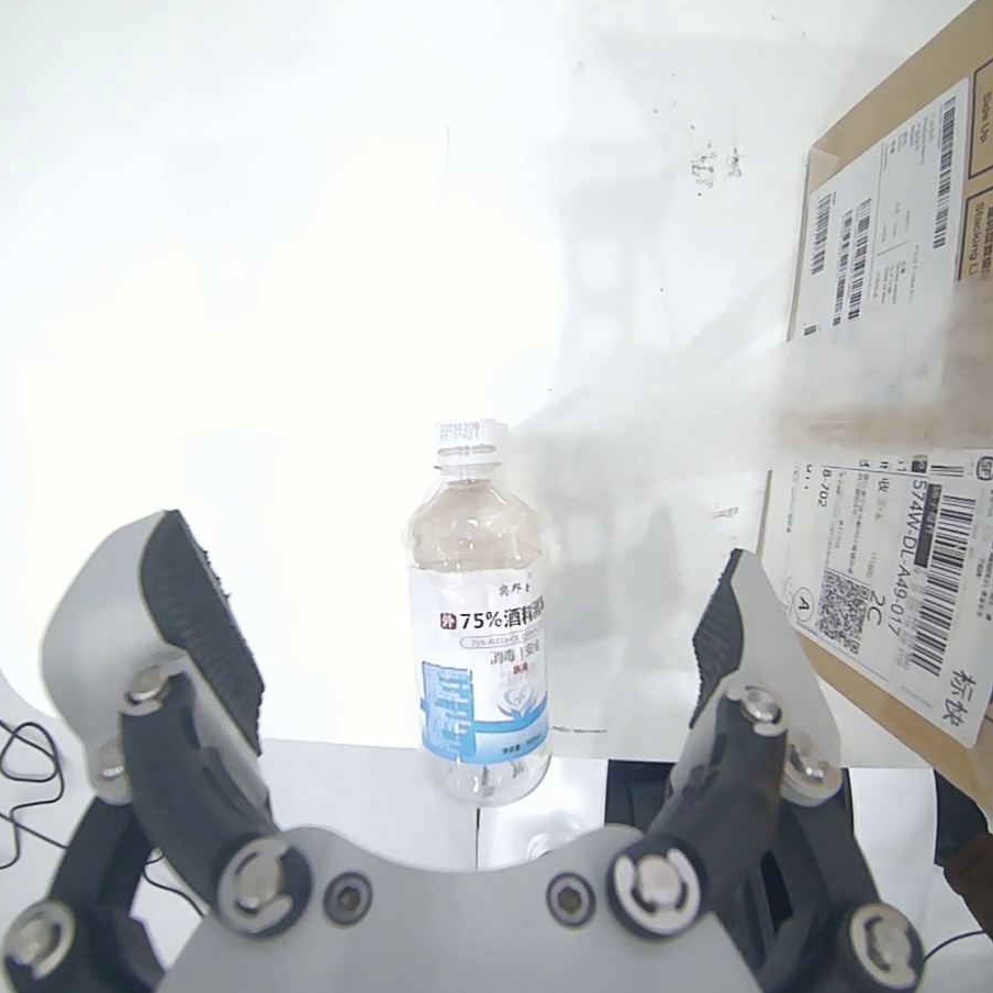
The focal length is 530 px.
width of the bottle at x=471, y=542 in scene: 5.7 cm
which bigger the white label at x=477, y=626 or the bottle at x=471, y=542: the bottle
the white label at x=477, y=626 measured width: 5.6 cm
